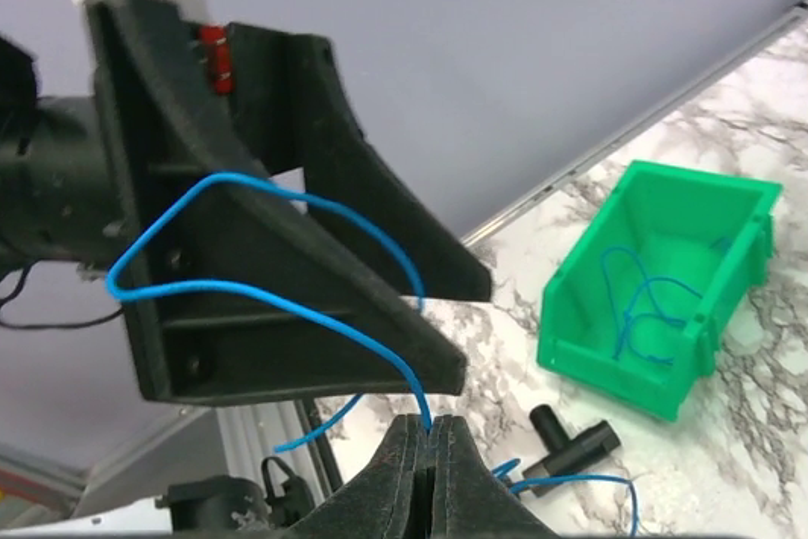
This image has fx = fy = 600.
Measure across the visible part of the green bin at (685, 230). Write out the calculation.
Physical span ≈ 18.5 cm
Edges: (595, 386), (719, 174)
Apparent span = sqrt((719 - 595)^2 + (386 - 174)^2) = 246 px
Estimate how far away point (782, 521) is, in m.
0.381
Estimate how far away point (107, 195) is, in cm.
17.6
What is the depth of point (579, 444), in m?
0.441
